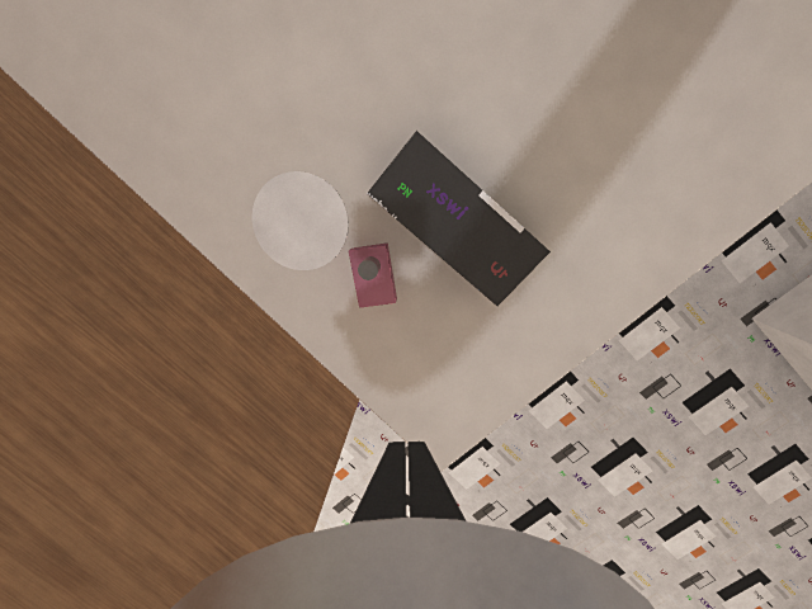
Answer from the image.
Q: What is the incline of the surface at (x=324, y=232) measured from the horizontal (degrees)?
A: 0 degrees
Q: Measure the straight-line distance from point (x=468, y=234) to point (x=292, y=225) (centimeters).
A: 18.1 centimeters
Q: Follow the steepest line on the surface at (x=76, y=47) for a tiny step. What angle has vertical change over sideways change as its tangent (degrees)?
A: 0 degrees
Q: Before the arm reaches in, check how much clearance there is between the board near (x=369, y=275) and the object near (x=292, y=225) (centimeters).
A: 0.8 centimeters
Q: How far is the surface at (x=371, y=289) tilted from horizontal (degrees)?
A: 0 degrees
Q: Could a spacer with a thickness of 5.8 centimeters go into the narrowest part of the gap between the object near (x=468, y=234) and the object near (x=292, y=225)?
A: no
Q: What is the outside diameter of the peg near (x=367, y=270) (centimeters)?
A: 1.9 centimeters
